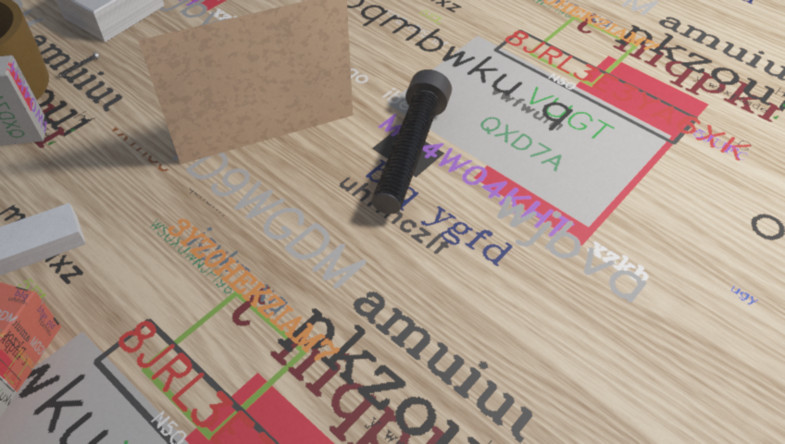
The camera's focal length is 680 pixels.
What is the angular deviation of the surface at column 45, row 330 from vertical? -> about 0°
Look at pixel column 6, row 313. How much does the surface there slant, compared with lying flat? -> about 0°
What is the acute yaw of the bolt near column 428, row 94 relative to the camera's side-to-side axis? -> about 74°
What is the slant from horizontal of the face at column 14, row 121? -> about 90°
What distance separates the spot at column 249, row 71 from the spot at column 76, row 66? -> about 14.5 cm
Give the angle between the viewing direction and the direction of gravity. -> about 38°
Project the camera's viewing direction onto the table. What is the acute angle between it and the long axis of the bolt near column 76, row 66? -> about 41°
